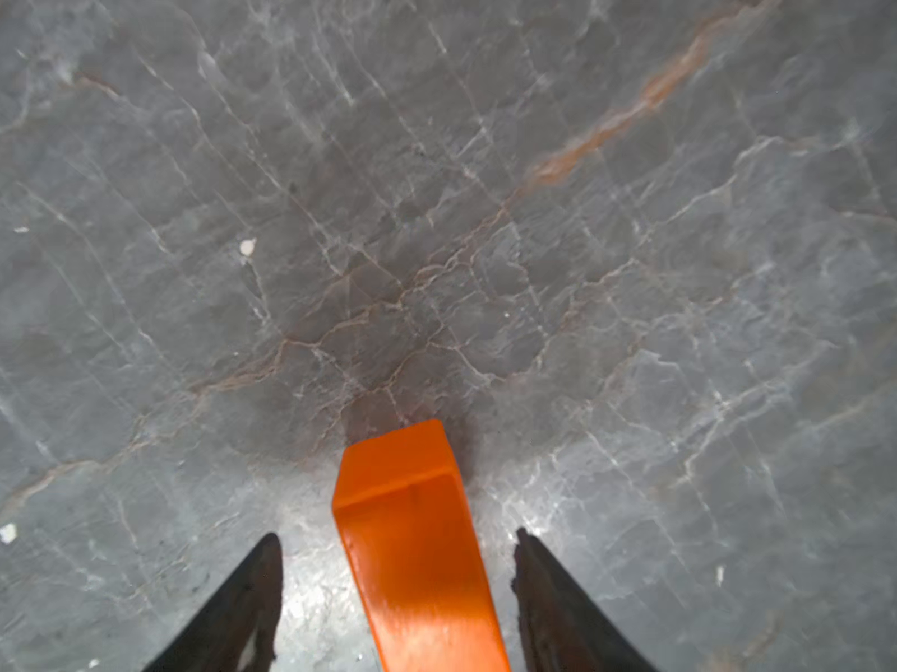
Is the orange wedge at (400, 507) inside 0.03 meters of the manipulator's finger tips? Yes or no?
Yes.

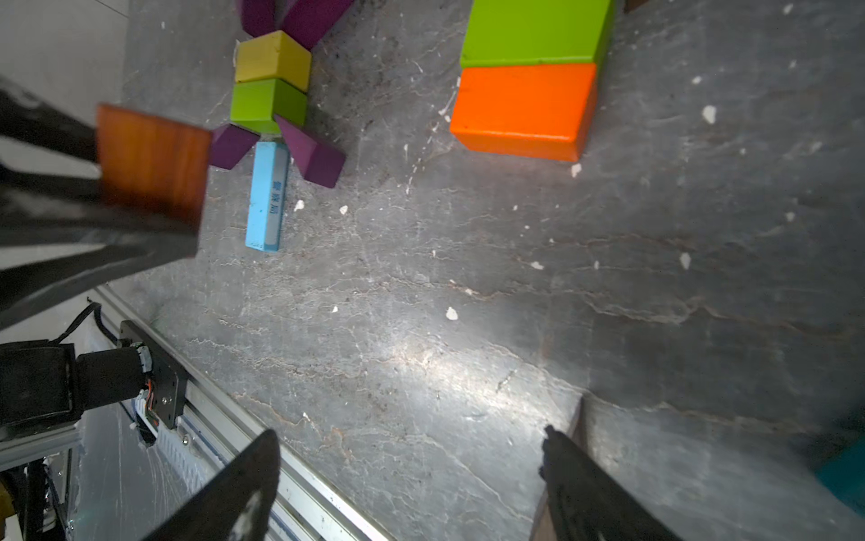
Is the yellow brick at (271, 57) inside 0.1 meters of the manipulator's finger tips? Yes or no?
No.

